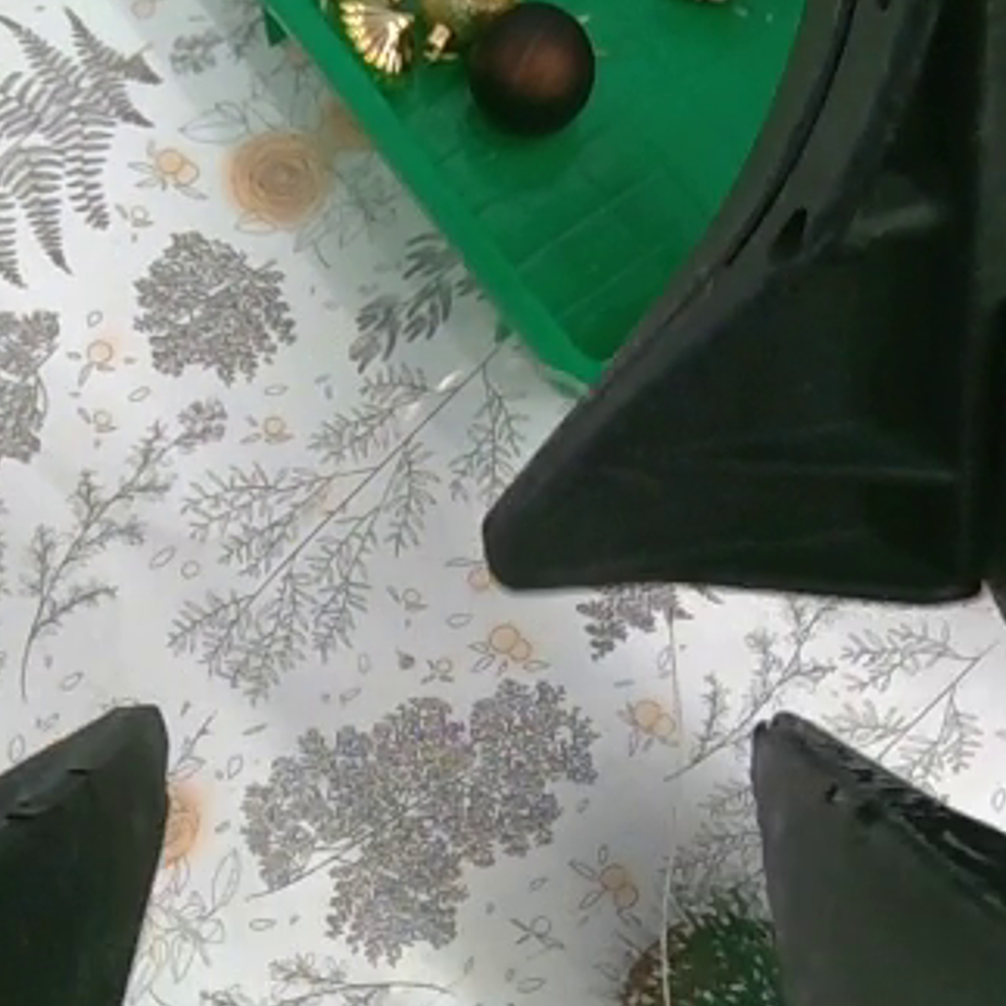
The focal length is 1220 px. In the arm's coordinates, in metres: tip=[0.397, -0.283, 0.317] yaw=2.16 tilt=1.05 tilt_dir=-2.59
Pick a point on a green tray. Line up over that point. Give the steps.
Green tray: pixel (571, 225)
Spot straight below the gripper: (409, 786)
Offset right in the picture: about 0.059 m
Offset up in the picture: about 0.217 m
Picture right, in the arm's axes = (cos(yaw), sin(yaw)) = (cos(2.16), sin(2.16)) = (-0.556, 0.831)
Picture up, in the arm's axes = (-sin(yaw), cos(yaw)) = (-0.831, -0.556)
Move = offset right * picture right + offset up * picture up = 0.059 * (-0.556, 0.831) + 0.217 * (-0.831, -0.556) = (-0.213, -0.072) m
Target = tip + move = (0.397, -0.283) + (-0.213, -0.072) = (0.184, -0.355) m
Length of the move = sqrt((-0.213)^2 + (-0.072)^2) = 0.225 m
Lined up before moving (within 0.02 m)? 0.225 >= 0.02, so no
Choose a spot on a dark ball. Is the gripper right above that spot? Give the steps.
Dark ball: pixel (531, 57)
Spot straight below the gripper: (409, 786)
Offset right in the picture: about 0.038 m
Offset up in the picture: about 0.261 m
Picture right, in the arm's axes = (cos(yaw), sin(yaw)) = (cos(2.16), sin(2.16)) = (-0.556, 0.831)
Picture up, in the arm's axes = (-sin(yaw), cos(yaw)) = (-0.831, -0.556)
Move = offset right * picture right + offset up * picture up = 0.038 * (-0.556, 0.831) + 0.261 * (-0.831, -0.556) = (-0.238, -0.114) m
Target = tip + move = (0.397, -0.283) + (-0.238, -0.114) = (0.159, -0.397) m
Length of the move = sqrt((-0.238)^2 + (-0.114)^2) = 0.264 m
Lined up (within 0.02 m)? 0.264 >= 0.02, so no
